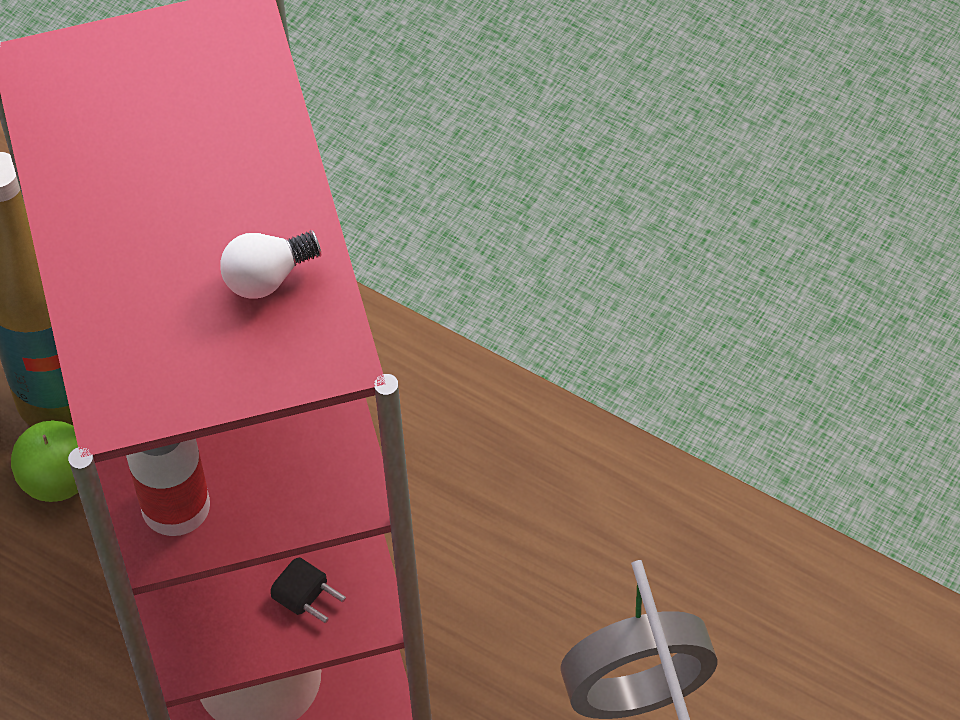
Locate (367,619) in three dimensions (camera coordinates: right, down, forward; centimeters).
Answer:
(-7.5, 17.3, 189.9)

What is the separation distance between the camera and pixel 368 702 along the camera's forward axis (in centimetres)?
205.1

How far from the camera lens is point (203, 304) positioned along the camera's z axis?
1.634 metres

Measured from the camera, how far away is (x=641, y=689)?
6.071ft

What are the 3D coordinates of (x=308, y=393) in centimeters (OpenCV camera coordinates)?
(-9.7, 1.9, 160.1)

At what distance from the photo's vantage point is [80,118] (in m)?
1.704

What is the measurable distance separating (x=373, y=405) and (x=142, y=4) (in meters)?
1.207

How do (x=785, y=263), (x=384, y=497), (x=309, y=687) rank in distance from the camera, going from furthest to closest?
(x=785, y=263), (x=309, y=687), (x=384, y=497)

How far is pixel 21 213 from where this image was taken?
1973 millimetres

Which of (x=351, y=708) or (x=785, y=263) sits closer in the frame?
(x=351, y=708)

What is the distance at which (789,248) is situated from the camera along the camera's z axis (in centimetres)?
307.4

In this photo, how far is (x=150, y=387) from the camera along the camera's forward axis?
63.23 inches

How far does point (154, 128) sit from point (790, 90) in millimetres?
1588

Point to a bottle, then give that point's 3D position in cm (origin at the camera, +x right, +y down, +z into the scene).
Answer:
[171,487], at (-18.4, 7.6, 169.4)

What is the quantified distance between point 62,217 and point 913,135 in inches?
65.17

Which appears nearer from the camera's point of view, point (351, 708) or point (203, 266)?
point (203, 266)

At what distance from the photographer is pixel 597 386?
117.78 inches

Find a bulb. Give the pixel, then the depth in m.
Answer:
(264, 261), 1.607 m

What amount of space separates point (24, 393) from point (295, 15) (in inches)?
47.21
